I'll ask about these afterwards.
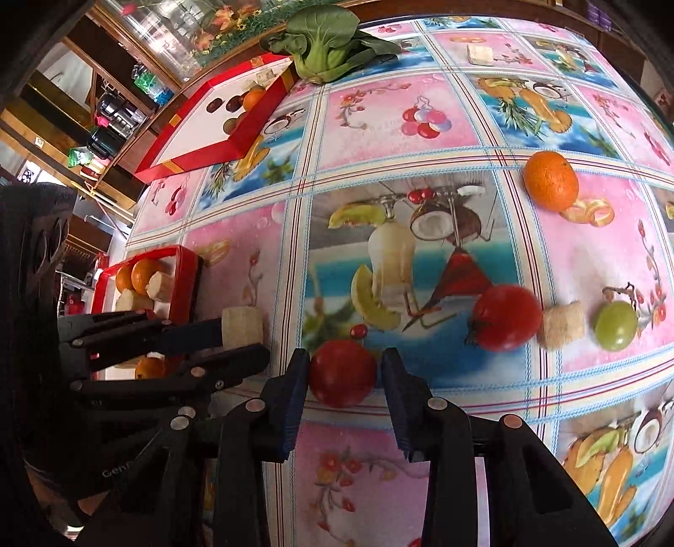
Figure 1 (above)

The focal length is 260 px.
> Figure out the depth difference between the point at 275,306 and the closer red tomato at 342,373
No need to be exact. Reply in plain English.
Roughly 5 centimeters farther from the camera.
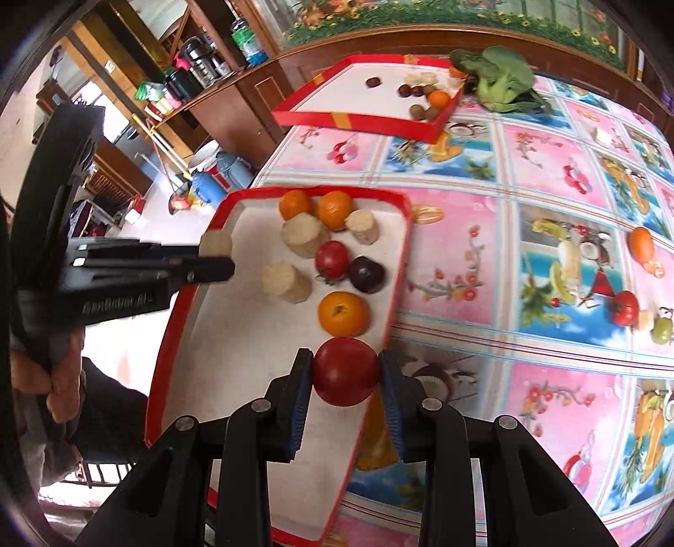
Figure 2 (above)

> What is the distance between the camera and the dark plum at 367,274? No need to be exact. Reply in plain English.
Roughly 19 centimeters.
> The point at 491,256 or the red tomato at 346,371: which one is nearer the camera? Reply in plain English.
The red tomato at 346,371 is closer to the camera.
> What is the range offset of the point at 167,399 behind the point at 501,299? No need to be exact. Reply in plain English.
I'd say 3 centimeters.
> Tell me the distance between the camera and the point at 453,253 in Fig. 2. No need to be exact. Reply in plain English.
Somewhere near 20 centimeters.
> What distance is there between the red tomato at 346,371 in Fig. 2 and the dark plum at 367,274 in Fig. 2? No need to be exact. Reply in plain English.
I get 10 centimeters.
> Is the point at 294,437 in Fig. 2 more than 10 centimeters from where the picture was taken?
no
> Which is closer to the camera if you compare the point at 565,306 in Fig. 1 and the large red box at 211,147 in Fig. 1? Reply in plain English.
It looks like the point at 565,306 in Fig. 1 is nearer.
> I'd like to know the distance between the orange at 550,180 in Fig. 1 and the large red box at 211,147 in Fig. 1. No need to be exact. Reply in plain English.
29 centimeters
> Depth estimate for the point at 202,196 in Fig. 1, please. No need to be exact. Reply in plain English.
Approximately 24 centimeters.
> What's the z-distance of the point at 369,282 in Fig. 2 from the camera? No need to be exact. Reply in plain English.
About 19 centimeters from the camera.
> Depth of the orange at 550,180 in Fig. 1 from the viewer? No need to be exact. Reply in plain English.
10 centimeters from the camera.
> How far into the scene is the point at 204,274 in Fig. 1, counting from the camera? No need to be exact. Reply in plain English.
About 20 centimeters.
